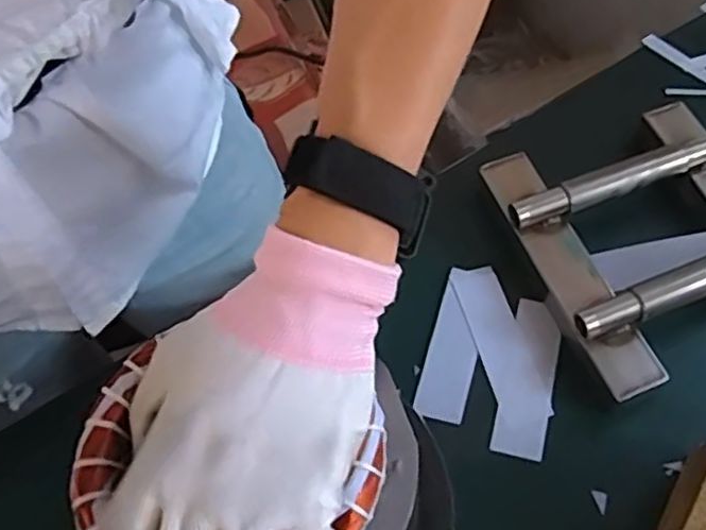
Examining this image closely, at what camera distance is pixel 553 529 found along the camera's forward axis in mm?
402

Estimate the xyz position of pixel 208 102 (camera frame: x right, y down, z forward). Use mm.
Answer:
(-85, -99, 447)

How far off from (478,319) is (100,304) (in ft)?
0.766

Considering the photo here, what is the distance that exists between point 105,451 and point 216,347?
0.072m

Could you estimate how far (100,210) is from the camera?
0.390 metres

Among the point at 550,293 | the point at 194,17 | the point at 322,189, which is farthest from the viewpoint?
the point at 550,293

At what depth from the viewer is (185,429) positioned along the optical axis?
26.7cm

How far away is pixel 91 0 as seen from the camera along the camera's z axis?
11.67 inches

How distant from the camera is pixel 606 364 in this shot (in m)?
0.424

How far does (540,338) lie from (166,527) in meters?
0.287

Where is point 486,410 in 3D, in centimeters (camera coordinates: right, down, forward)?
(8.7, 9.4, 44.3)

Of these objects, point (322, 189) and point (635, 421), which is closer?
point (322, 189)

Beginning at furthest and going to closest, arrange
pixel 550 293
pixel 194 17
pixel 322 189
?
1. pixel 550 293
2. pixel 194 17
3. pixel 322 189

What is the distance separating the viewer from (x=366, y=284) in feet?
0.927

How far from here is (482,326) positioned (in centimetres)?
47.0

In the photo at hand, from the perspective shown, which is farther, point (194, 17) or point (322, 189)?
point (194, 17)

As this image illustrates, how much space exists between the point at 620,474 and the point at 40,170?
36.1cm

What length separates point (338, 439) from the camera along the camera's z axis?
0.896 feet

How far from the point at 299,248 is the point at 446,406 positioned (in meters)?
0.211

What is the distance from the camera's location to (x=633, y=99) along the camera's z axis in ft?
1.907

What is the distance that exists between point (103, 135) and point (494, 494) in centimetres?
29.3

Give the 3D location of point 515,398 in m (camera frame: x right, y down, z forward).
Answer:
(0.106, 0.087, 0.444)
